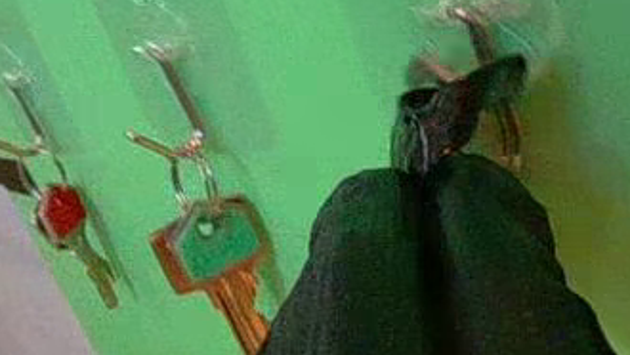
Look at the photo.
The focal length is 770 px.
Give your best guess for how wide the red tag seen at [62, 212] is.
about 0.7 inches
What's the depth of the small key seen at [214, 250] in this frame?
about 6.9 inches
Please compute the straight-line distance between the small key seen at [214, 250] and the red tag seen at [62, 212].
about 3.7 inches
